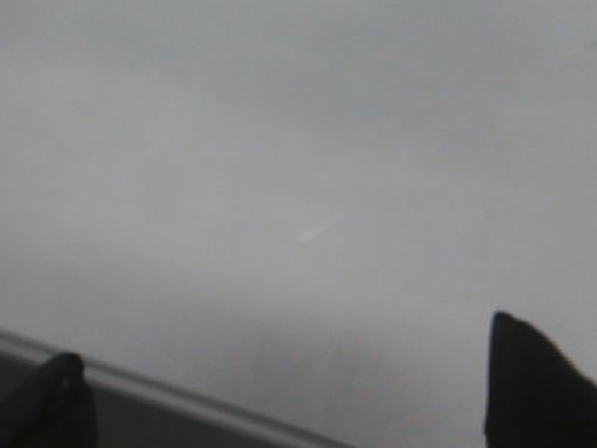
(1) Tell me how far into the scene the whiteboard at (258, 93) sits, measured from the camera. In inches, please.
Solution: about 12in
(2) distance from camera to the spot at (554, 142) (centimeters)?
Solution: about 28cm
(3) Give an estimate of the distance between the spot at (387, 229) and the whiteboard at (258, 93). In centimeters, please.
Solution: about 8cm
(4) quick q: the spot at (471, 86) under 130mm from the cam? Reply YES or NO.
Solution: NO
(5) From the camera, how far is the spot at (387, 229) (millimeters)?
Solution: about 320mm
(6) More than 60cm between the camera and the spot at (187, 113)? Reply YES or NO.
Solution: NO
